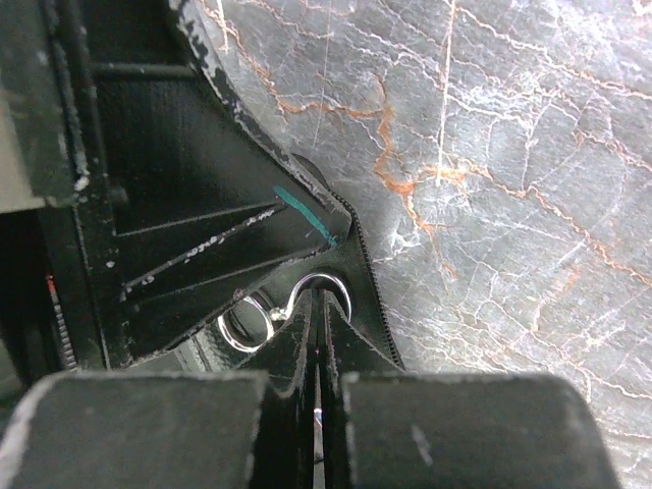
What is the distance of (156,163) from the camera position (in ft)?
0.236

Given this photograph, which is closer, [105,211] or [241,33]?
[105,211]

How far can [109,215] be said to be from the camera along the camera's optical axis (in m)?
0.061

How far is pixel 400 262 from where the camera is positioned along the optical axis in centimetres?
14.8

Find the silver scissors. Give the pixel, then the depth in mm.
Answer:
(242, 328), 165 mm

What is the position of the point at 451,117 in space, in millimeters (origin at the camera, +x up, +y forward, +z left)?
(42, 130, -42)

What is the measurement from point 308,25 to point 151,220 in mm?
93

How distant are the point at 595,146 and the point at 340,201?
0.082 meters

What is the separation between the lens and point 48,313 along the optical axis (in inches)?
2.63

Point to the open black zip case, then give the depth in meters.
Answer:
(172, 172), 0.075 meters

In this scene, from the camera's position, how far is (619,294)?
0.431 ft

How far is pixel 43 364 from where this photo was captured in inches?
2.70

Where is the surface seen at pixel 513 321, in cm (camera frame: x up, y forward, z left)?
(-2.7, 14.3, -6.8)

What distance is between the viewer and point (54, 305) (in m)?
0.067

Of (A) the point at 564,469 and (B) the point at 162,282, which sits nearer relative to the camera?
(A) the point at 564,469

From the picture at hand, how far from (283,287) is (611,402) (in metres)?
0.126

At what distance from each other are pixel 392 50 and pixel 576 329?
0.114 meters

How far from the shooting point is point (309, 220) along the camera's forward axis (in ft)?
0.383
